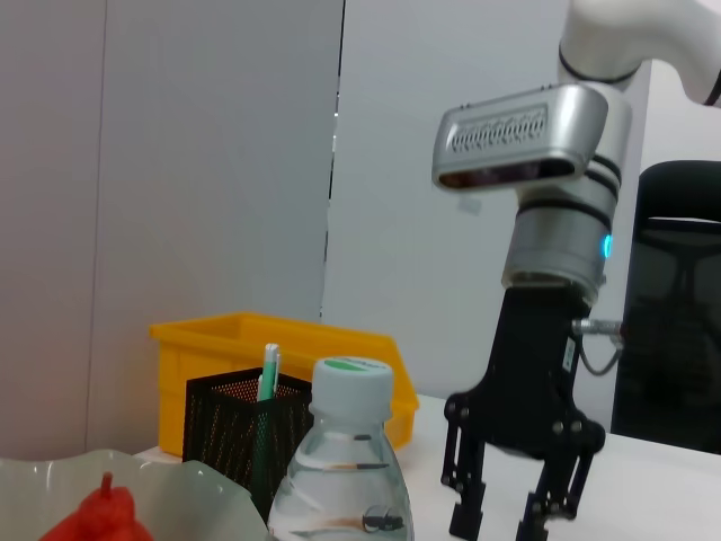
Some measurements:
For the surface at x=644, y=450 versus the surface at x=667, y=161, the deeper object is the surface at x=667, y=161.
Of the two, the black pen holder at x=232, y=428 and the surface at x=303, y=308, the one nearest the camera is the black pen holder at x=232, y=428.
The depth of the surface at x=647, y=260 is 222.5cm.
